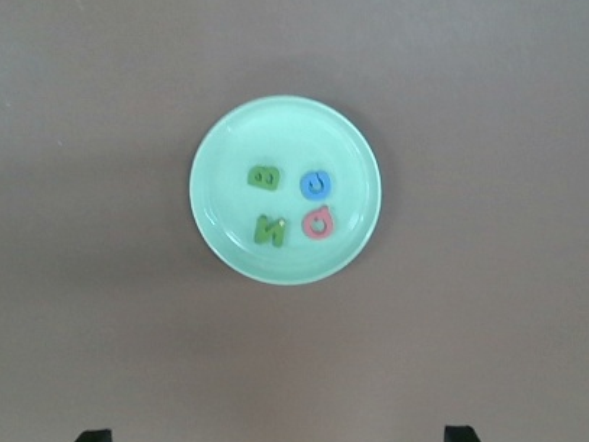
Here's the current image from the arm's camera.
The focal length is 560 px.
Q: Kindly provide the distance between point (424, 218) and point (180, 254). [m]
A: It's about 0.273 m.
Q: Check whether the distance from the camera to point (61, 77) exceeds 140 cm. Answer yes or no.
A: No
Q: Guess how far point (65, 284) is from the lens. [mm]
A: It's roughly 647 mm from the lens.
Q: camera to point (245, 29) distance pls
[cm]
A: 56.6 cm, roughly.
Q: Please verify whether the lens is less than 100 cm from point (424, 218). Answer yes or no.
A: Yes
